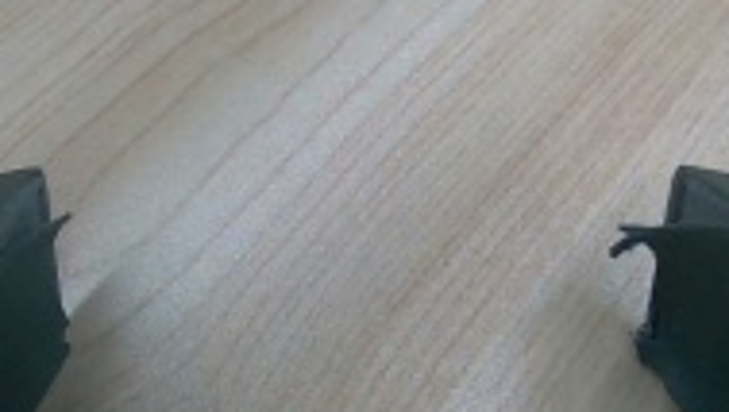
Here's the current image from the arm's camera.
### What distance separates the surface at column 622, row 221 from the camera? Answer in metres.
About 0.123 meters.

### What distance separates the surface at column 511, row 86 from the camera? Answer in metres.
About 0.131 meters.

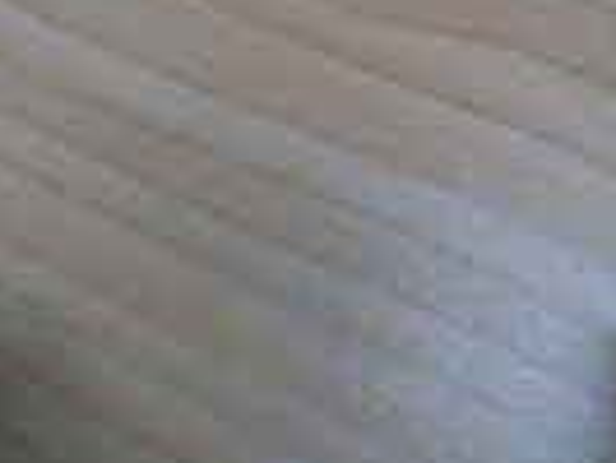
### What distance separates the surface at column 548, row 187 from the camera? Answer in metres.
About 0.121 meters.

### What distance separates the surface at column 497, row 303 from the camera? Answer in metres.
About 0.114 meters.

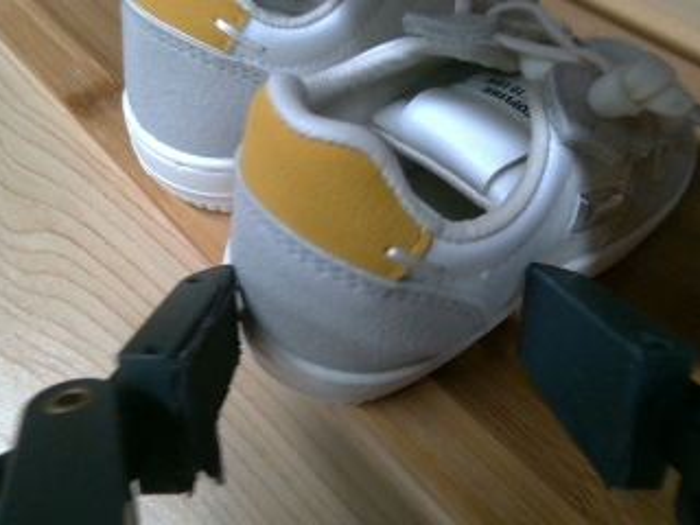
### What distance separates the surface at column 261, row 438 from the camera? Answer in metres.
About 0.123 meters.

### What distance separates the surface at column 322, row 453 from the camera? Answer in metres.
About 0.122 meters.

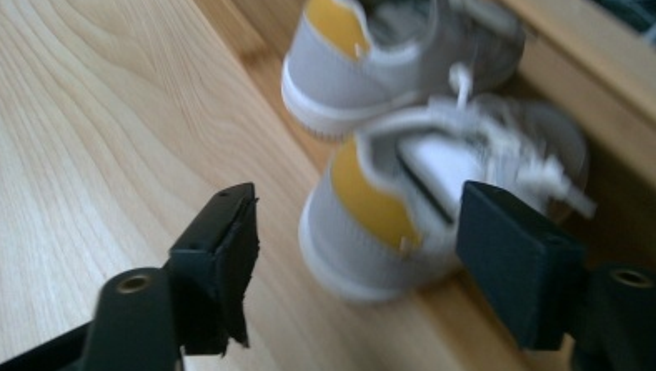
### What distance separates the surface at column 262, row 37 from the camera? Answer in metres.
About 0.248 meters.

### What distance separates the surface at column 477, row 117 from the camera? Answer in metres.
About 0.140 meters.

